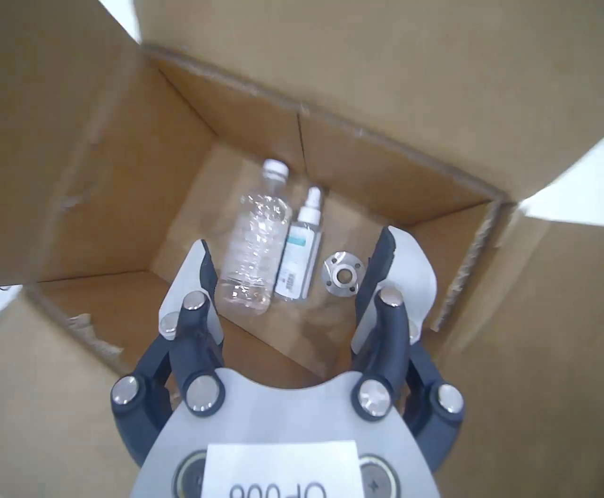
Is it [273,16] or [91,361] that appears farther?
[91,361]

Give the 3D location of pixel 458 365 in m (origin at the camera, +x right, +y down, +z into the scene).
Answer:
(0.090, 0.068, 0.115)

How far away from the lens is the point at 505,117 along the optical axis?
0.101 meters

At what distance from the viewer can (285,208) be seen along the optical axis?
0.886ft

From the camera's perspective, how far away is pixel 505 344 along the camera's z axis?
10.1 cm

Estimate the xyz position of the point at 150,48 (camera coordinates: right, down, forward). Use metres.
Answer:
(-0.115, -0.154, 0.172)

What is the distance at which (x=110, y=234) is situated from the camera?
0.787ft

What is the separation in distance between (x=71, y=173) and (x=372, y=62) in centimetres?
23.8

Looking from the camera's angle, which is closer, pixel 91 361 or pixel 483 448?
pixel 483 448

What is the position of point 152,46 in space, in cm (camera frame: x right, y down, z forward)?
(-11.1, -15.4, 16.9)

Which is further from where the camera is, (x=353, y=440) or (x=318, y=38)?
(x=318, y=38)

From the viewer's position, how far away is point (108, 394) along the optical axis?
5.90 inches

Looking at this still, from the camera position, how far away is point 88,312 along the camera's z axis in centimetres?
19.2

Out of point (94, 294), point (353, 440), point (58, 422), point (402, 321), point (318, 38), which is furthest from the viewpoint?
point (94, 294)

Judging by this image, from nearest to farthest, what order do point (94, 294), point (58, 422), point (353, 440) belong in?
point (353, 440) < point (58, 422) < point (94, 294)

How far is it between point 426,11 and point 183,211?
1.063 feet

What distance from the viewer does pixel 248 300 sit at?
0.886 ft

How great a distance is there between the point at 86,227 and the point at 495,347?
0.327 m

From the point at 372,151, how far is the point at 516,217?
3.82 inches

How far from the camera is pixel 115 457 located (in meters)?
0.134

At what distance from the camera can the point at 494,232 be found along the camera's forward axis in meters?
0.128

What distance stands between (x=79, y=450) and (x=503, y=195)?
1.043 feet

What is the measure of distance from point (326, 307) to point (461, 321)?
177mm
